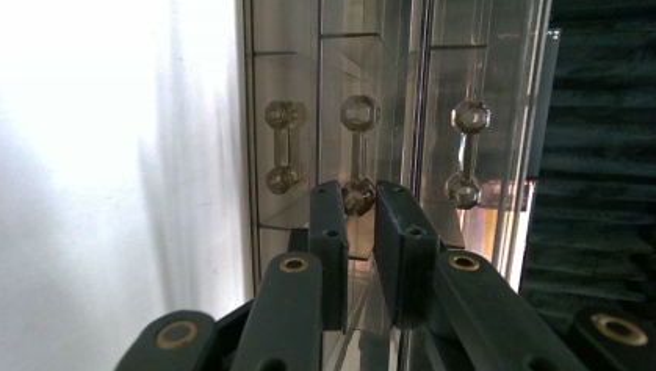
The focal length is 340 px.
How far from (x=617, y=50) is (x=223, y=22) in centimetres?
171.2

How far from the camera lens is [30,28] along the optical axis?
0.212ft

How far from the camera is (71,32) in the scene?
72 mm

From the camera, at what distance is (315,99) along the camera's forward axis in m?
0.116

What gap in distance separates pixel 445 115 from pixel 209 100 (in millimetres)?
78

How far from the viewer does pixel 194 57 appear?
10.8cm

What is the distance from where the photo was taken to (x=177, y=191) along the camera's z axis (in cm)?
10.6

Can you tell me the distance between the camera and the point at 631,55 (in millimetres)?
1294

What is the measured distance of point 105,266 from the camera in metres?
0.084

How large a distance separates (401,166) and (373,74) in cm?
3.0

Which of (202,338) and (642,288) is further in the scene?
(642,288)

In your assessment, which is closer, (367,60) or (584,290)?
(367,60)

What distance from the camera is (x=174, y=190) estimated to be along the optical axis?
0.343ft

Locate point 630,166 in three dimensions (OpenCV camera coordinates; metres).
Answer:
(1.236, -0.077, 1.379)

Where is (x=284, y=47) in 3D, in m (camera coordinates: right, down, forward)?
(-0.017, -0.052, 0.129)

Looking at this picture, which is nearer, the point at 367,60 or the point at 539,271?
the point at 367,60

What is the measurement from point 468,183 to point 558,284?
1.818 m

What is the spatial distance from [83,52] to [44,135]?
2.1 cm

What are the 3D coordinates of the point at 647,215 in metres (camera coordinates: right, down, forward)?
(1.329, 0.124, 1.405)

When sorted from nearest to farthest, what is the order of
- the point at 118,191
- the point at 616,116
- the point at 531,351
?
the point at 531,351, the point at 118,191, the point at 616,116

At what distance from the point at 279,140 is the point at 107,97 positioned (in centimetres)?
6.1

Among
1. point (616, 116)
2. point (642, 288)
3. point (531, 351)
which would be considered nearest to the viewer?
point (531, 351)

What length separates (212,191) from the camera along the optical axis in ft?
0.403
